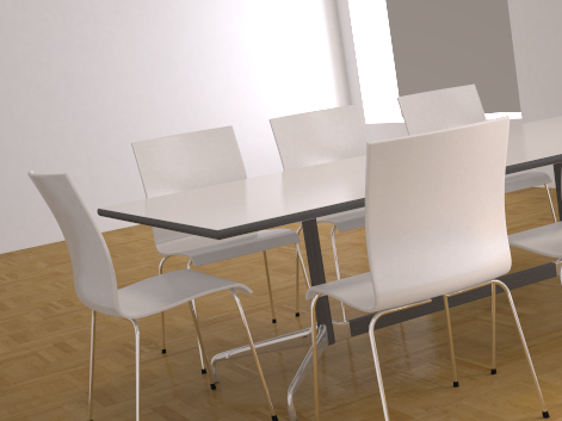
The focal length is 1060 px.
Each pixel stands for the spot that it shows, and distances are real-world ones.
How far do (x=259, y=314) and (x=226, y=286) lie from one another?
1.69 m

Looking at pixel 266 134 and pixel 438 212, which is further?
pixel 266 134

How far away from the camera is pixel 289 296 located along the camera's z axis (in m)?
5.42

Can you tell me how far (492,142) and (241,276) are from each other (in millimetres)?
3376

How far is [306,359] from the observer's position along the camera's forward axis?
3672 mm

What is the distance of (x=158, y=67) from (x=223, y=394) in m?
5.68

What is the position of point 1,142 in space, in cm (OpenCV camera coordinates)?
(-223, -54, 870)

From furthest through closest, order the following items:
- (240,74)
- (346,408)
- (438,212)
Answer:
(240,74) > (346,408) > (438,212)

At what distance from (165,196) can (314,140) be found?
102cm

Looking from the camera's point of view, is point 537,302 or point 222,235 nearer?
point 222,235

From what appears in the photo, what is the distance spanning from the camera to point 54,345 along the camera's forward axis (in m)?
5.19

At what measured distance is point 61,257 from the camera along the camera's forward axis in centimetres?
805

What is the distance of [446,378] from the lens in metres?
3.68

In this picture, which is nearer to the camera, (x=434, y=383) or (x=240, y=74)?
(x=434, y=383)

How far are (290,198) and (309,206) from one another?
285mm

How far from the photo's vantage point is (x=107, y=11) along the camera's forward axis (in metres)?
9.02

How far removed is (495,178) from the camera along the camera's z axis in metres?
3.02

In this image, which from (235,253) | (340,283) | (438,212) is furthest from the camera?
(235,253)

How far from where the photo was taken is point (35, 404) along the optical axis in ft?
13.8

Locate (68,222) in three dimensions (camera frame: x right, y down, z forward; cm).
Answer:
(-67, 4, 340)

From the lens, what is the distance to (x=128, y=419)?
3.83 metres

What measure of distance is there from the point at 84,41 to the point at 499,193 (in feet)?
21.2

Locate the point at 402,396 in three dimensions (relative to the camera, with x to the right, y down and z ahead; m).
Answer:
(0.41, 0.63, 3.57)
